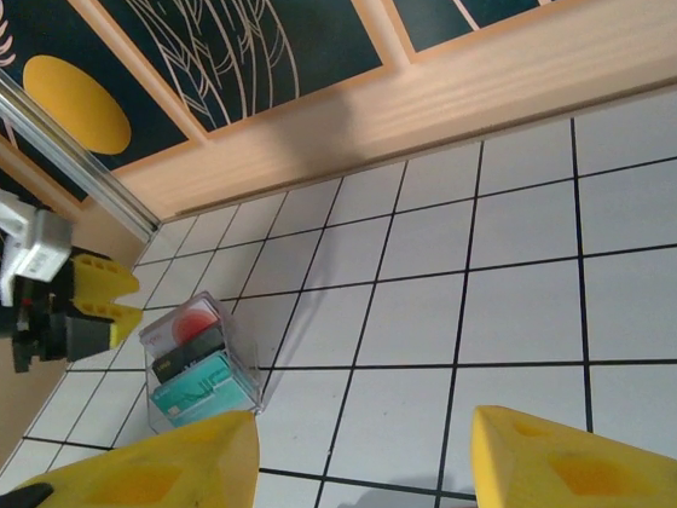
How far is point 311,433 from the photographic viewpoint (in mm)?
420

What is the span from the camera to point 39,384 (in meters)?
0.736

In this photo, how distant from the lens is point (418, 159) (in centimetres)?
60.7

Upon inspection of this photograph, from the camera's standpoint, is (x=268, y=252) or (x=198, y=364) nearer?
(x=198, y=364)

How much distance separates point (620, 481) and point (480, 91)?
56.2 cm

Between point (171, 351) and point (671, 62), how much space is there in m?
0.598

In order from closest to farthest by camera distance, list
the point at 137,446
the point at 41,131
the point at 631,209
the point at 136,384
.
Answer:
the point at 137,446 → the point at 631,209 → the point at 136,384 → the point at 41,131

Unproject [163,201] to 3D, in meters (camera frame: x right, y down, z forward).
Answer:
(-0.326, -0.098, 0.900)

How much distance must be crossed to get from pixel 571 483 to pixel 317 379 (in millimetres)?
406

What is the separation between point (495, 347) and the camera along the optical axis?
15.09 inches

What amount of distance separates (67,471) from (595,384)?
342mm

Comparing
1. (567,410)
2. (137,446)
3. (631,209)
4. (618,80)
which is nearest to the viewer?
(137,446)

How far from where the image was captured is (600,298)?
364mm

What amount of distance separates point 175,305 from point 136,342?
0.073 metres

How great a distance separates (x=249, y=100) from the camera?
671 mm

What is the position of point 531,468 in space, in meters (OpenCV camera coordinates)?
(0.027, 0.030, 0.064)

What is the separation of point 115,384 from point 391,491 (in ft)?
1.420

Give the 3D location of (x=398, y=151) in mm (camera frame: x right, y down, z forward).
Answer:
(82, -140, 655)

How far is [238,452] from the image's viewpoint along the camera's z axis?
0.268 feet

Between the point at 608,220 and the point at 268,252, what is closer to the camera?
the point at 608,220

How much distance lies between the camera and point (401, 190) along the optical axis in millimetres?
584

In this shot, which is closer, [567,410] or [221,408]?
[567,410]

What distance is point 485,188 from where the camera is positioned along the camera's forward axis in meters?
0.510
